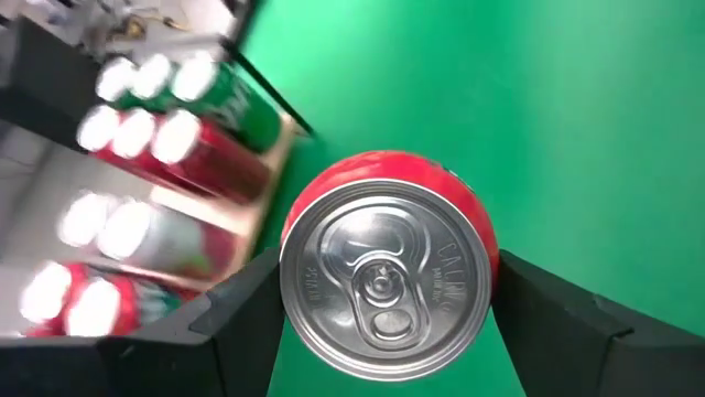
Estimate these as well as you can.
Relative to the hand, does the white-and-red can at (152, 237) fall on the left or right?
Going by the photo, left.
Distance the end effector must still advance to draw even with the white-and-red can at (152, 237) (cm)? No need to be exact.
About 19 centimeters along the axis.
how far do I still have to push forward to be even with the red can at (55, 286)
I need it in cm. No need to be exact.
Approximately 18 centimeters.
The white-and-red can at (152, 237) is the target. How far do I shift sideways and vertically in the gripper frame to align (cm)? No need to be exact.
It's 19 centimeters left and 8 centimeters down.
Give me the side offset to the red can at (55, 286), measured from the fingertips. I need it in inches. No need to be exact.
Probably 11 inches left.
